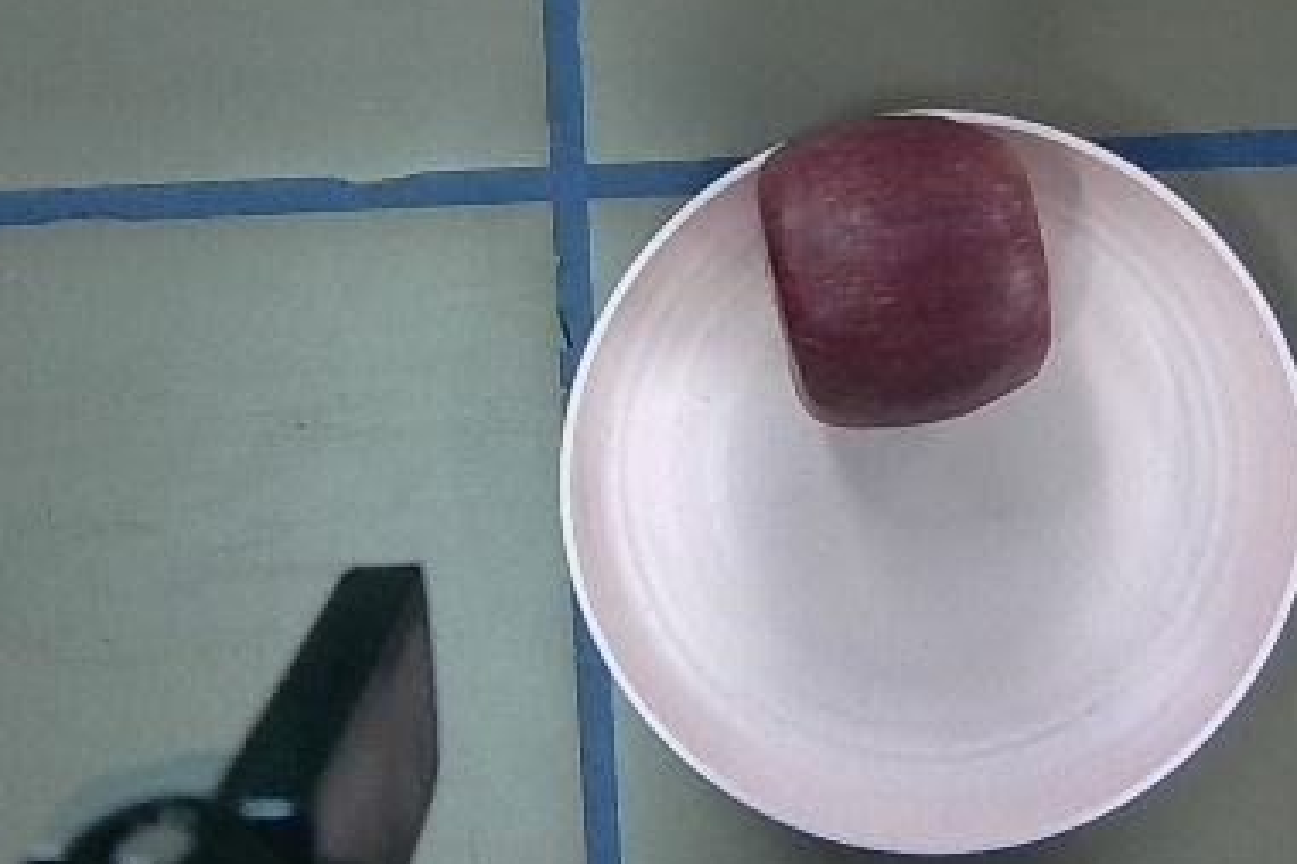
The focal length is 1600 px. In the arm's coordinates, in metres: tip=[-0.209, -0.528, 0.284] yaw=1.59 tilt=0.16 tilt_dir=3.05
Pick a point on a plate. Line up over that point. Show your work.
Plate: pixel (943, 636)
Where the gripper would land: (848, 347)
Gap right in the image: about 0.027 m
Gap up in the image: about -0.092 m
Image right, in the arm's axes = (cos(yaw), sin(yaw)) = (cos(1.59), sin(1.59)) = (-0.019, 1.000)
Image up, in the arm's axes = (-sin(yaw), cos(yaw)) = (-1.000, -0.019)
Move = gap right * image right + gap up * image up = 0.027 * (-0.019, 1.000) + (-0.092) * (-1.000, -0.019) = (0.091, 0.029) m
Target = tip + move = (-0.209, -0.528) + (0.091, 0.029) = (-0.118, -0.499) m
Distance to move = sqrt(0.091^2 + 0.029^2) = 0.096 m
Already lined up (within 0.02 m)? 0.096 >= 0.02, so no
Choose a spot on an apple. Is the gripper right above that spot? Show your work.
Apple: pixel (906, 244)
Where the gripper would land: (848, 347)
Gap right in the image: about 0.013 m
Gap up in the image: about 0.024 m
Image right, in the arm's axes = (cos(yaw), sin(yaw)) = (cos(1.59), sin(1.59)) = (-0.019, 1.000)
Image up, in the arm's axes = (-sin(yaw), cos(yaw)) = (-1.000, -0.019)
Move = gap right * image right + gap up * image up = 0.013 * (-0.019, 1.000) + 0.024 * (-1.000, -0.019) = (-0.024, 0.013) m
Target = tip + move = (-0.209, -0.528) + (-0.024, 0.013) = (-0.233, -0.515) m
Distance to move = sqrt((-0.024)^2 + 0.013^2) = 0.027 m
Lined up (within 0.02 m)? 0.027 >= 0.02, so no
